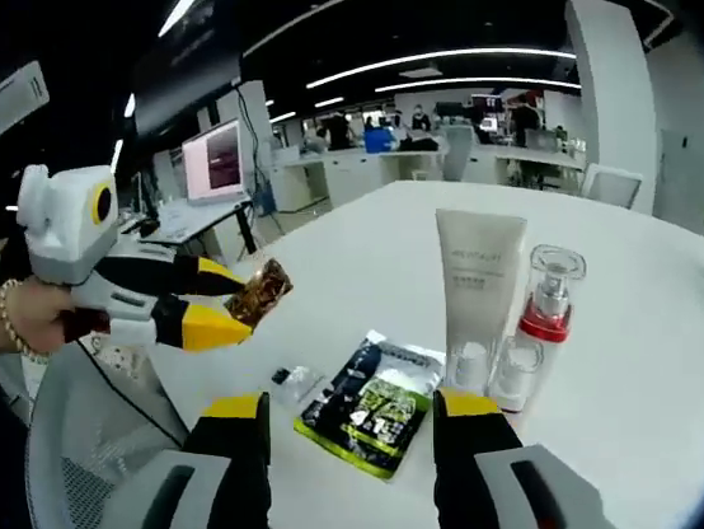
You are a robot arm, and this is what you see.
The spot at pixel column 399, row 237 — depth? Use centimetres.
62.4 cm.

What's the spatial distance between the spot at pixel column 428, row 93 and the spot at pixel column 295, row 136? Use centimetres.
289.8 cm.

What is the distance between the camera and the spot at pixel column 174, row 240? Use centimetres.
53.8 cm.

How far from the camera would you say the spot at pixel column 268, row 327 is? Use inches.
15.7 in.

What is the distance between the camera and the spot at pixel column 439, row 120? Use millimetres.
4467 mm.

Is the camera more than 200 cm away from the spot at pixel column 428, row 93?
Yes.

